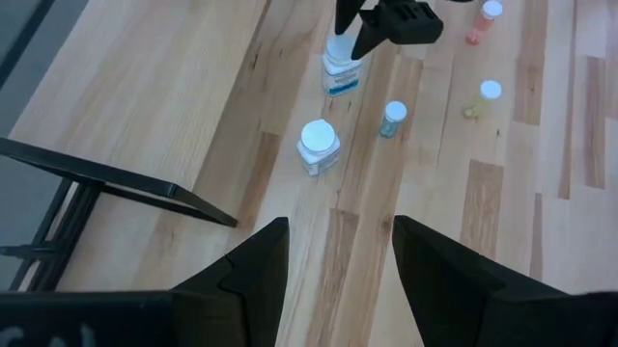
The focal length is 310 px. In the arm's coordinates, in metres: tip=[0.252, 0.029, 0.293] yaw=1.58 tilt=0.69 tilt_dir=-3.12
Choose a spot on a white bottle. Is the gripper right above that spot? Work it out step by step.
White bottle: pixel (342, 67)
Where the gripper would land: (324, 272)
Offset right in the image ≈ 0.025 m
Offset up in the image ≈ 0.251 m
Image right, in the arm's axes = (cos(yaw), sin(yaw)) = (cos(1.58), sin(1.58)) = (-0.009, 1.000)
Image up, in the arm's axes = (-sin(yaw), cos(yaw)) = (-1.000, -0.009)
Move = offset right × image right + offset up × image up = 0.025 × (-0.009, 1.000) + 0.251 × (-1.000, -0.009) = (-0.251, 0.023) m
Goal = tip + move = (0.252, 0.029) + (-0.251, 0.023) = (0.001, 0.052) m
Distance to move = √((-0.251)² + 0.023²) = 0.252 m
Lined up (within 0.02 m)? 0.252 ≥ 0.02, so no
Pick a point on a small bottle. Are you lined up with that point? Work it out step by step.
Small bottle: pixel (319, 145)
Where the gripper would land: (324, 272)
Offset right in the image ≈ -0.006 m
Offset up in the image ≈ 0.136 m
Image right, in the arm's axes = (cos(yaw), sin(yaw)) = (cos(1.58), sin(1.58)) = (-0.009, 1.000)
Image up, in the arm's axes = (-sin(yaw), cos(yaw)) = (-1.000, -0.009)
Move = offset right × image right + offset up × image up = -0.006 × (-0.009, 1.000) + 0.136 × (-1.000, -0.009) = (-0.136, -0.007) m
Goal = tip + move = (0.252, 0.029) + (-0.136, -0.007) = (0.116, 0.022) m
Distance to move = √((-0.136)² + (-0.007)²) = 0.136 m
Lined up (within 0.02 m)? 0.136 ≥ 0.02, so no
